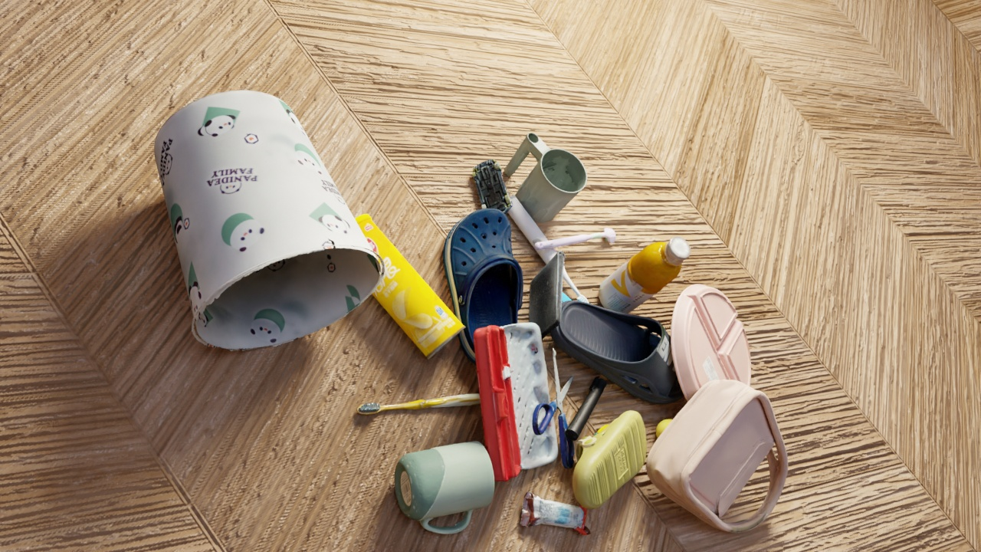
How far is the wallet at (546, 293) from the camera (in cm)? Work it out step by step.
Edge pixels: (549, 260), (545, 335)
True size across the line of sight ≈ 11.4 cm
Apparent size = √((549 − 545)² + (335 − 260)²) = 75 px
Focal length ≈ 700 px
Depth = focal length × true size ÷ apparent size = 700 × 11.4 ÷ 75 = 106.4 cm
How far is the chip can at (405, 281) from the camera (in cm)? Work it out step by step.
Edge pixels: (355, 218), (456, 335)
True size across the line of sight ≈ 21.6 cm
Apparent size = √((456 − 355)² + (335 − 218)²) = 155 px
Depth = focal length × true size ÷ apparent size = 700 × 21.6 ÷ 155 = 97.5 cm
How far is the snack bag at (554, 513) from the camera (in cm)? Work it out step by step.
Edge pixels: (521, 508), (586, 518)
True size across the line of sight ≈ 8.9 cm
Apparent size = √((586 − 521)² + (518 − 508)²) = 66 px
Depth = focal length × true size ÷ apparent size = 700 × 8.9 ÷ 66 = 94.4 cm
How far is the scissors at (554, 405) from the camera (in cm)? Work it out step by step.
Edge pixels: (553, 348), (569, 467)
True size across the line of sight ≈ 17.1 cm
Apparent size = √((569 − 553)² + (467 − 348)²) = 120 px
Depth = focal length × true size ÷ apparent size = 700 × 17.1 ÷ 120 = 99.8 cm
